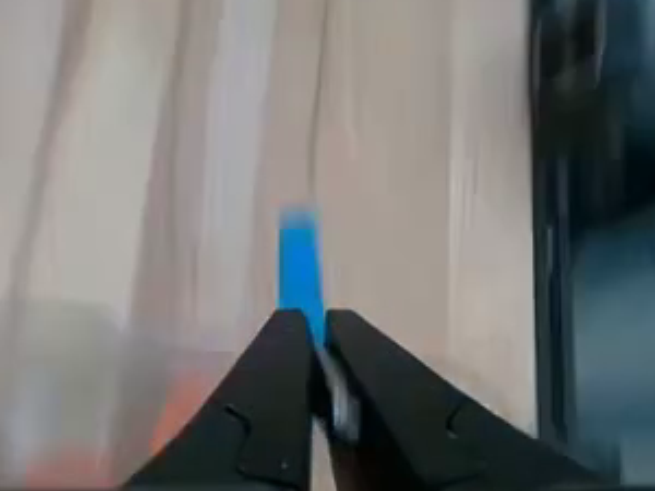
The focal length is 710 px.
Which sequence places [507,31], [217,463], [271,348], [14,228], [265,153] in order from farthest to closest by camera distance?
[507,31] → [265,153] → [14,228] → [271,348] → [217,463]

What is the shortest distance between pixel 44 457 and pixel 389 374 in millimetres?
215

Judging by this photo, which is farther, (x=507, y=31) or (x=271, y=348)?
(x=507, y=31)

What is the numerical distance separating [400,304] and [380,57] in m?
0.120

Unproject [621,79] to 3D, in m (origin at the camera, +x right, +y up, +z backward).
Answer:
(0.130, 0.074, -0.328)

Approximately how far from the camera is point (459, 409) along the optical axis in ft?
0.244

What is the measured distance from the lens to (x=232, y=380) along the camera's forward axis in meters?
0.080

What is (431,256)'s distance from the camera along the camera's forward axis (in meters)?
0.330

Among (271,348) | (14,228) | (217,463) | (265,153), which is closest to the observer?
(217,463)

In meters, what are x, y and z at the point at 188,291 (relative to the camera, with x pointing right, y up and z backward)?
(-0.057, -0.019, -0.288)

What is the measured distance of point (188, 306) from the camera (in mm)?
287

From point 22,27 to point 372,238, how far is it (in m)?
0.180

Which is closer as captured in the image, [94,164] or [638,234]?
[94,164]

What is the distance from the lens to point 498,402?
12.78 inches

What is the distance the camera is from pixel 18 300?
26.5 cm

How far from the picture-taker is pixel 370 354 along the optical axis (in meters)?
0.089

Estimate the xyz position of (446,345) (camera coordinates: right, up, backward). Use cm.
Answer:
(5.1, -4.4, -32.2)

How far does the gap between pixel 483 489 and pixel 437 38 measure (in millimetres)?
328

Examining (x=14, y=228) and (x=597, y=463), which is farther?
(x=597, y=463)

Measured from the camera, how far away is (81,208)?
28.1cm

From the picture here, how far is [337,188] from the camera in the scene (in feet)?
1.056

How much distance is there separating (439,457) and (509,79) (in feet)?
1.087

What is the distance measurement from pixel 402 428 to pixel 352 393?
14 millimetres
